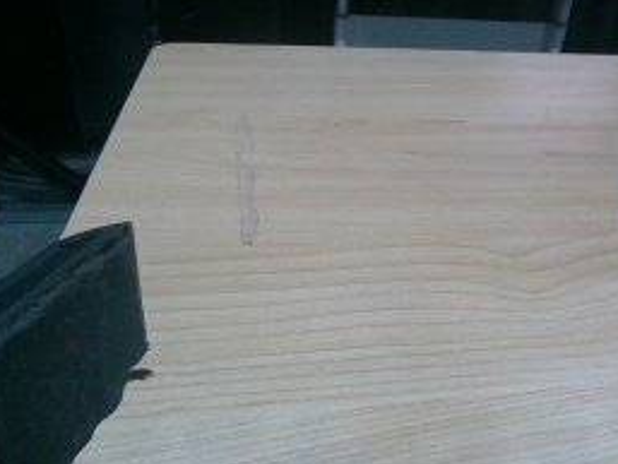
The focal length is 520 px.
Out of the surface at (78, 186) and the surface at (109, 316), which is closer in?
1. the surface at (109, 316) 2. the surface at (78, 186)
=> 1.
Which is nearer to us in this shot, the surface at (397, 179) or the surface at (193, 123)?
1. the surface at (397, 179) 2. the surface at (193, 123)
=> 1.
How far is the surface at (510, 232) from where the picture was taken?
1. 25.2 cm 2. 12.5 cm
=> 1.
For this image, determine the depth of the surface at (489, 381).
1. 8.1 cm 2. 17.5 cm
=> 2.
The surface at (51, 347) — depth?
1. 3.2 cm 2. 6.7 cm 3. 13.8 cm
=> 2.
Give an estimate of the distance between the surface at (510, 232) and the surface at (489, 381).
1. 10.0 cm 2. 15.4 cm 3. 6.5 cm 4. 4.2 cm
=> 1.
